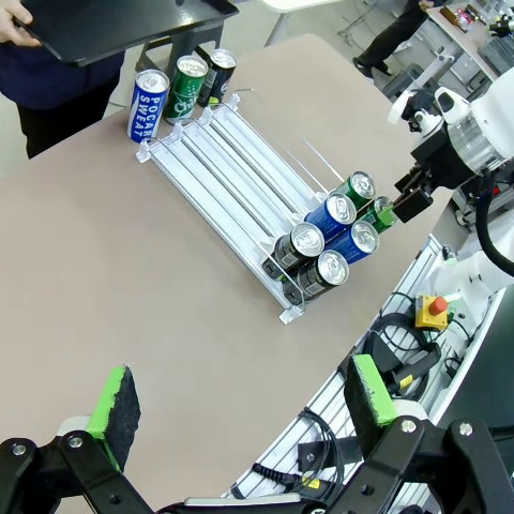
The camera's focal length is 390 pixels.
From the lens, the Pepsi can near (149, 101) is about 22.2 inches away.
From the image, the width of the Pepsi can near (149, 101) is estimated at 2.0 inches.
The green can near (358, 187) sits 22.6 inches from the camera.
